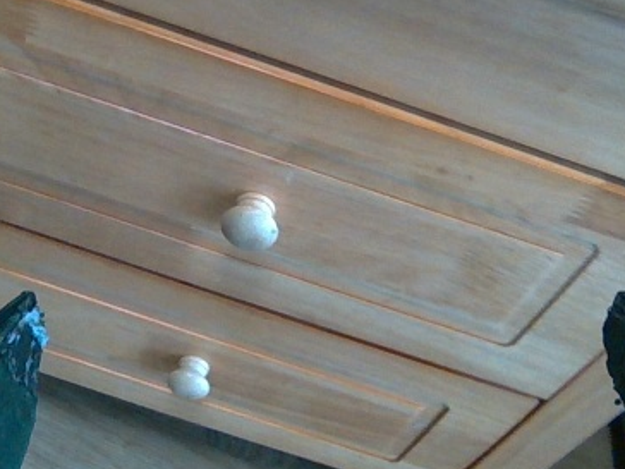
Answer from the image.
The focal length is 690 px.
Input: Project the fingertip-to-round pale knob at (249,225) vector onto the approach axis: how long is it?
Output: 164 millimeters
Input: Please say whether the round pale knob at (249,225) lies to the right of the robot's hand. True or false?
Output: false
